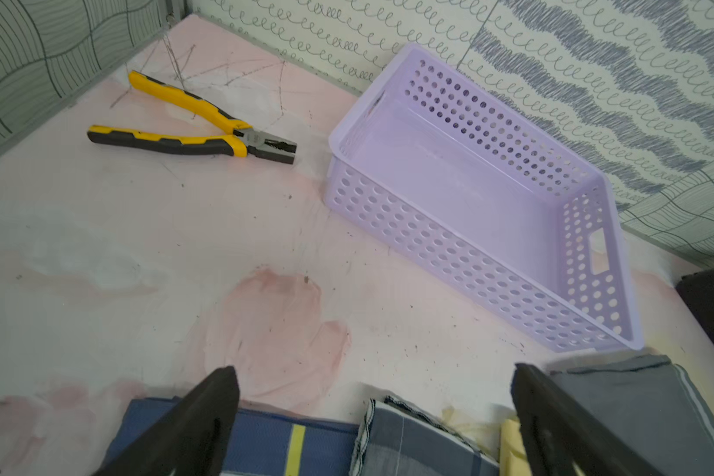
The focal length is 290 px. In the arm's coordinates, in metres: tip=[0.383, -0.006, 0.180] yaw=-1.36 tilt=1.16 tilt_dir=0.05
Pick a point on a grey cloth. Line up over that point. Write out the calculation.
Grey cloth: at (639, 393)
Going straight down, the gripper lands at: (305, 427)
Error right in the picture ≈ 0.368 m
Error up in the picture ≈ 0.037 m
Picture right, in the arm's axes = (cos(yaw), sin(yaw)) = (cos(-1.36), sin(-1.36)) = (0.209, -0.978)
Picture up, in the arm's axes = (-sin(yaw), cos(yaw)) = (0.978, 0.209)
Move = error right × picture right + error up × picture up = 0.368 × (0.209, -0.978) + 0.037 × (0.978, 0.209) = (0.113, -0.352) m
New position = tip + move = (0.383, -0.006) + (0.113, -0.352) = (0.496, -0.358) m
Distance to move = √(0.113² + (-0.352)²) = 0.370 m
Already lined up (within 0.02 m)? 0.370 ≥ 0.02, so no
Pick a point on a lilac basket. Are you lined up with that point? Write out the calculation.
Lilac basket: at (451, 178)
Going straight down, the gripper lands at: (305, 427)
Error right in the picture ≈ 0.161 m
Error up in the picture ≈ 0.274 m
Picture right, in the arm's axes = (cos(yaw), sin(yaw)) = (cos(-1.36), sin(-1.36)) = (0.209, -0.978)
Picture up, in the arm's axes = (-sin(yaw), cos(yaw)) = (0.978, 0.209)
Move = error right × picture right + error up × picture up = 0.161 × (0.209, -0.978) + 0.274 × (0.978, 0.209) = (0.302, -0.100) m
New position = tip + move = (0.383, -0.006) + (0.302, -0.100) = (0.685, -0.106) m
Distance to move = √(0.302² + (-0.100)²) = 0.318 m
Lined up (within 0.02 m)? 0.318 ≥ 0.02, so no
